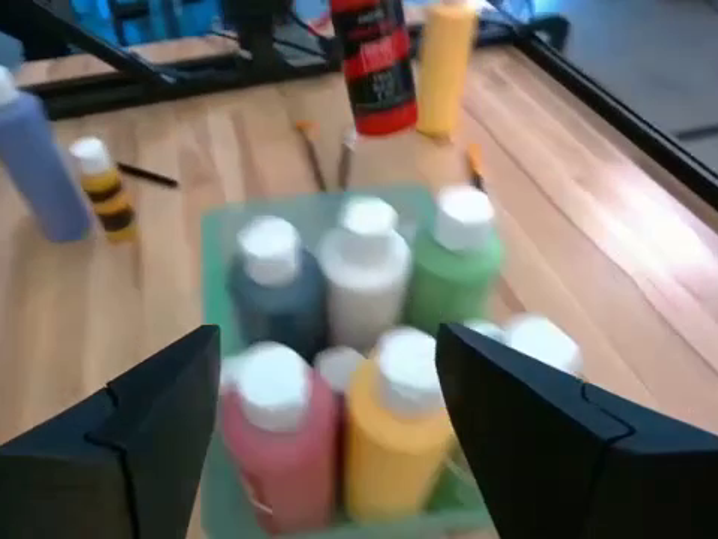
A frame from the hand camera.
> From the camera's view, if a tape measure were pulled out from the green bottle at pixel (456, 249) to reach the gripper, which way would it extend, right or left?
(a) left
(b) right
(a)
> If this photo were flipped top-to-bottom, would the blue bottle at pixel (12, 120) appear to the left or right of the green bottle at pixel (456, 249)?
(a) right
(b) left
(b)
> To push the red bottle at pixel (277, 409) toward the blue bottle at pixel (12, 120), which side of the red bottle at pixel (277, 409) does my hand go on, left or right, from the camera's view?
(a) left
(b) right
(b)
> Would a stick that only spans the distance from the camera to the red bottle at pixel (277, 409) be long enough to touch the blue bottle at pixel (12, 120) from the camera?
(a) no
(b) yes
(a)
